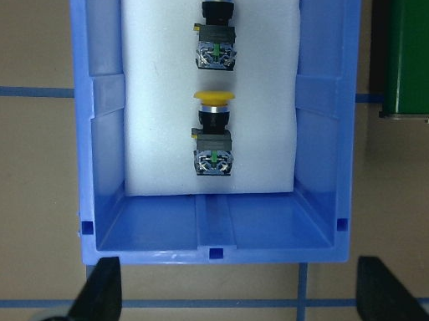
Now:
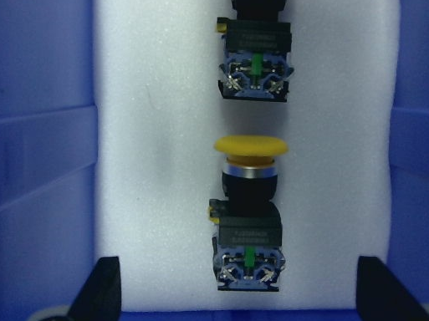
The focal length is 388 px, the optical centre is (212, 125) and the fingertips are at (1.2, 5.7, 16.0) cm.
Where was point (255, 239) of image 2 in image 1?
[217, 146]
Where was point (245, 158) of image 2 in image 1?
[211, 102]
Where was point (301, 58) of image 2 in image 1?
[243, 45]
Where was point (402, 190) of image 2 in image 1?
[302, 121]
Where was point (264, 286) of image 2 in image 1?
[222, 173]
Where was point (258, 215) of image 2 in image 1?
[219, 133]
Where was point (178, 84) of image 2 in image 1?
[172, 60]
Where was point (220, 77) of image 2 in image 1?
[196, 57]
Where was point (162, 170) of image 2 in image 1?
[164, 111]
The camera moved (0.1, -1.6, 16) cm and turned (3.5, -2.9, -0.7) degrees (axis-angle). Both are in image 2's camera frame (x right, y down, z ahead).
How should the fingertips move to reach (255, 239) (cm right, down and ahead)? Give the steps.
In image 1: (217, 146)
Lens distortion: small
With the camera's turn undone = (217, 146) rotated by (-3.5, 2.9, 0.7) degrees = (236, 170)
Shift in y = 170 - 239 = -69 px
Pixels from centre = 170 - 125 = 45 px
Depth = (focal length * move down - pixels from centre * move ahead) / shift = (388 * (-1.6) - 45 * 16) / (-69) = (-620.8 - 720) / (-69) = -1340.8 / (-69) = 19.4 cm
Right of the camera = (x - centre x) * depth / focal length = (255 - 212) * 19.4 / 388 = 2.1 cm
Down from the camera = (y - centre y) * depth / focal length = (239 - 125) * 19.4 / 388 = 5.7 cm
Offset = (right, down, depth) - fingertips = (2.1, 5.7, 19.4) - (1.2, 5.7, 16.0) = (0.9, 0.0, 3.4) cm
Between the fingers? no
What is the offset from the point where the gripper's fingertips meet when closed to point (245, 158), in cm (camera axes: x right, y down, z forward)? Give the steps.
In image 1: (211, 102)
Lens distortion: small
With the camera's turn undone = (211, 102) rotated by (-3.5, 2.9, 0.7) degrees = (231, 126)
Shift in y = 126 - 158 = -32 px
Pixels from centre = 126 - 125 = 1 px
Depth = (focal length * move down - pixels from centre * move ahead) / shift = (388 * (-1.6) - 1 * 16) / (-32) = (-620.8 - 16) / (-32) = -636.8 / (-32) = 19.9 cm
Right of the camera = (x - centre x) * depth / focal length = (245 - 212) * 19.9 / 388 = 1.7 cm
Down from the camera = (y - centre y) * depth / focal length = (158 - 125) * 19.9 / 388 = 1.7 cm
Offset = (right, down, depth) - fingertips = (1.7, 1.7, 19.9) - (1.2, 5.7, 16.0) = (0.5, -4.0, 3.9) cm
Between the fingers? no
